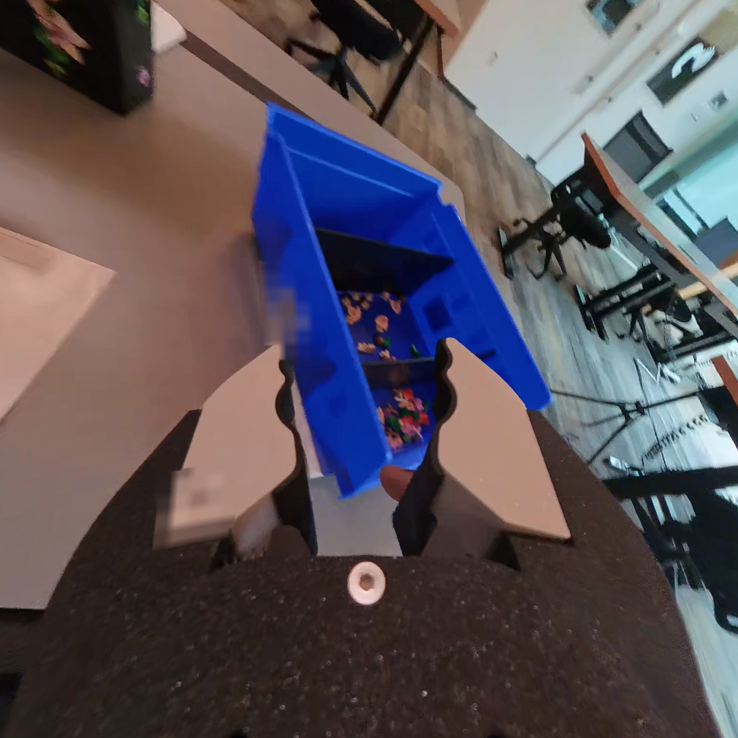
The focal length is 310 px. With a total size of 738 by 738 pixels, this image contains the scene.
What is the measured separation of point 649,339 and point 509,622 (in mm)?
4249

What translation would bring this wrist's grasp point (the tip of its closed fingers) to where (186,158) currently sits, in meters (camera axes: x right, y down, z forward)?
(-0.188, -0.208, 0.177)

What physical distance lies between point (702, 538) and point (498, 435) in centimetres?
195.4

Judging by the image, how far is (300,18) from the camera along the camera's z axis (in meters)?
2.31

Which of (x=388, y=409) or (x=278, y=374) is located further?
(x=388, y=409)

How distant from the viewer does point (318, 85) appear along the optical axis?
0.54 meters

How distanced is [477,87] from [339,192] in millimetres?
4781

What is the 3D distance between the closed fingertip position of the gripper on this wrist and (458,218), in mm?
279

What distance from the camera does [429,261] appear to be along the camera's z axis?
34.0 centimetres

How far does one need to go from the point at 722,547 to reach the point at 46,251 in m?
2.03

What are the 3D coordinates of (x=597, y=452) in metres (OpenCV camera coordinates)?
(1.250, 0.459, 1.693)

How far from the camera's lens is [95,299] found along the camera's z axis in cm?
22.2

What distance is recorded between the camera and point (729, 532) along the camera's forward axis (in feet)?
3.89

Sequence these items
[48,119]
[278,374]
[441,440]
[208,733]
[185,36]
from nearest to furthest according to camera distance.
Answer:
[208,733] < [441,440] < [278,374] < [48,119] < [185,36]

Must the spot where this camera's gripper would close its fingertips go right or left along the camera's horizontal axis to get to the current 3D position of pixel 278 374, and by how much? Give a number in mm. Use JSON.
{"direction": "left", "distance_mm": 29}

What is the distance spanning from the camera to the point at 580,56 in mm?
3358

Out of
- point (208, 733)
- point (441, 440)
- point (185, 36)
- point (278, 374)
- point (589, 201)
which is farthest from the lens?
point (589, 201)

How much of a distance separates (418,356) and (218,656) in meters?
0.33

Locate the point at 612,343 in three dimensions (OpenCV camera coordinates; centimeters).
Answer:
(224.7, -23.6, 285.3)

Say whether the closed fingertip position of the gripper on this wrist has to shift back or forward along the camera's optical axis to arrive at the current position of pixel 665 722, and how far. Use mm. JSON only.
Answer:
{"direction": "back", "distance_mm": 105}

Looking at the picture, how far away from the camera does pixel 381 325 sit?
13.82 inches

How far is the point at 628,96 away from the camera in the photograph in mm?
3560

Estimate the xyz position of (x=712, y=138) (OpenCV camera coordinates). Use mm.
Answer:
(4172, -2801, 3757)

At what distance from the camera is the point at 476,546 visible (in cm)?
6.7

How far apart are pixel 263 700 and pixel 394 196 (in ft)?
1.32

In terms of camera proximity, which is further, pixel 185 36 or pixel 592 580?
pixel 185 36

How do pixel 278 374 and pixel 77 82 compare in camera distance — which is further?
pixel 77 82
